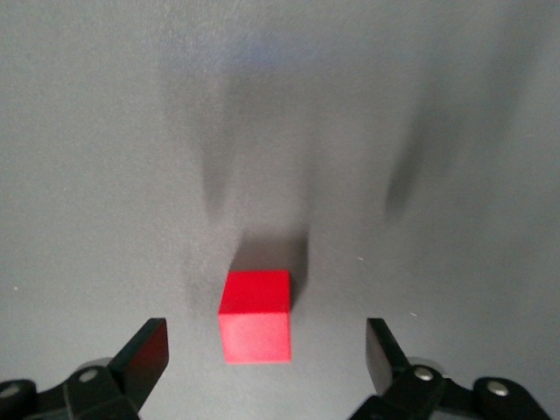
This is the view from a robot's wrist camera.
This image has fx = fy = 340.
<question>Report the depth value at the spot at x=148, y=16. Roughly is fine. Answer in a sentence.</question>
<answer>I'd estimate 137 mm.</answer>
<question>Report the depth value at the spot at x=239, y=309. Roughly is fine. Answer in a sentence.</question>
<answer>I'd estimate 166 mm.</answer>
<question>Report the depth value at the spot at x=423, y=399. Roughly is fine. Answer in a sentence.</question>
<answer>I'd estimate 93 mm.</answer>
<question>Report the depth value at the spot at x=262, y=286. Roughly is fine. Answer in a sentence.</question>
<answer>I'd estimate 180 mm.</answer>
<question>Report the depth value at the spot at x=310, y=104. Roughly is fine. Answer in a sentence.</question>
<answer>I'd estimate 151 mm.</answer>
